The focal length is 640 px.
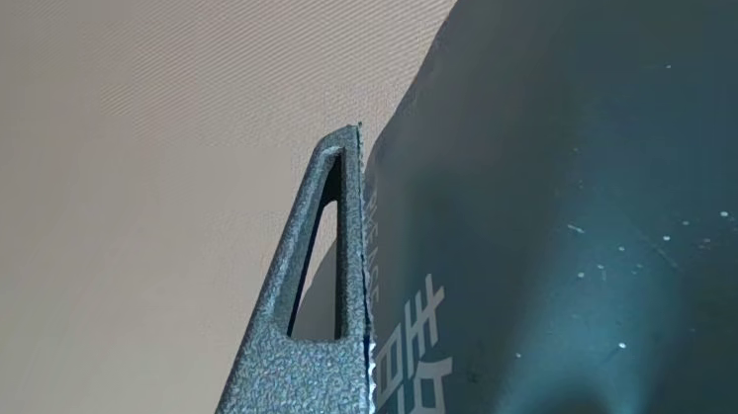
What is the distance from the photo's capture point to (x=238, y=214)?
226 mm

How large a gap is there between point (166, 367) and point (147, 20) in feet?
0.45

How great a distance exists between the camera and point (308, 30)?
20.3 centimetres

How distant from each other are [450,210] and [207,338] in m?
0.16

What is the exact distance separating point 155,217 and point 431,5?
0.13 m

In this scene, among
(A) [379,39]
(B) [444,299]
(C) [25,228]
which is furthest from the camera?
(C) [25,228]

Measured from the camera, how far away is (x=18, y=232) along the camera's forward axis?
0.924ft

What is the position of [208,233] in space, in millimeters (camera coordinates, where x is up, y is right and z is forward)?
(-10, -60, 234)

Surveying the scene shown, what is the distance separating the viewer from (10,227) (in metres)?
0.28

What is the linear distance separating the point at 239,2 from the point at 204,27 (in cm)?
1.7

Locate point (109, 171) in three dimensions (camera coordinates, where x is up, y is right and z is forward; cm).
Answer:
(1.4, -10.6, 25.1)

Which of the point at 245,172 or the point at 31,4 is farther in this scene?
the point at 31,4

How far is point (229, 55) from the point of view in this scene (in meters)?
0.22

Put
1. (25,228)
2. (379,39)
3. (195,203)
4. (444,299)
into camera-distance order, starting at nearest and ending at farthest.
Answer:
(444,299)
(379,39)
(195,203)
(25,228)

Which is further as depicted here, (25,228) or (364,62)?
(25,228)

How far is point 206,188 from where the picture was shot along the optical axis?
0.758ft

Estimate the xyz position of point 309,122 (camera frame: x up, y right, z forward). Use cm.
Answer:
(2.8, -2.0, 20.8)

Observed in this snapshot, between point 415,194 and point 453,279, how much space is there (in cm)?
2.0

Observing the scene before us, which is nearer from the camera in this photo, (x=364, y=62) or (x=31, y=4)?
(x=364, y=62)

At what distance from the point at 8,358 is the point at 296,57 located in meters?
0.21

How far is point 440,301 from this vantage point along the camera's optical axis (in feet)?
0.34

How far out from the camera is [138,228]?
0.815 feet

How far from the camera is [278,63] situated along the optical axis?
210mm
